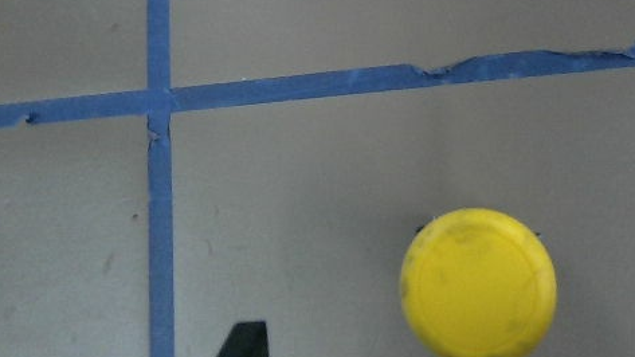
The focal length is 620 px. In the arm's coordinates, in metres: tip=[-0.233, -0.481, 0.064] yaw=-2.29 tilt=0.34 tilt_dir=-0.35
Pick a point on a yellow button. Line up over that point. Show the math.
Yellow button: at (477, 283)
Spot straight below the gripper: (450, 335)
Gap right in the image ≈ 0.008 m
Gap up in the image ≈ 0.014 m
Image right, in the arm's axes = (cos(yaw), sin(yaw)) = (cos(-2.29), sin(-2.29)) = (-0.659, -0.752)
Image up, in the arm's axes = (-sin(yaw), cos(yaw)) = (0.752, -0.659)
Move = gap right × image right + gap up × image up = 0.008 × (-0.659, -0.752) + 0.014 × (0.752, -0.659) = (0.005, -0.015) m
Goal = tip + move = (-0.233, -0.481) + (0.005, -0.015) = (-0.228, -0.496) m
Length of the move = √(0.005² + (-0.015)²) = 0.016 m
Lined up before moving (within 0.02 m)? 0.016 < 0.02, so yes
